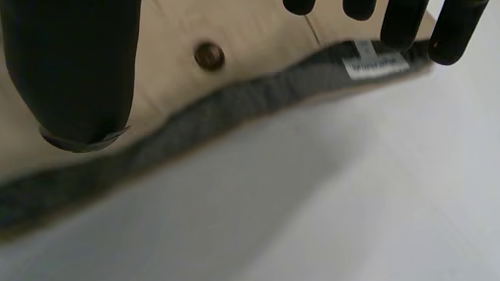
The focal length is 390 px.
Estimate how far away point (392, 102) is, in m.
0.302
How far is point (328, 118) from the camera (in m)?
0.261
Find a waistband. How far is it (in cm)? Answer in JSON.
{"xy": [282, 84], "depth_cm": 25.6}
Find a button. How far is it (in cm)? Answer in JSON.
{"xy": [208, 56], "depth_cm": 24.0}
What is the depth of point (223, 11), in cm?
26.6
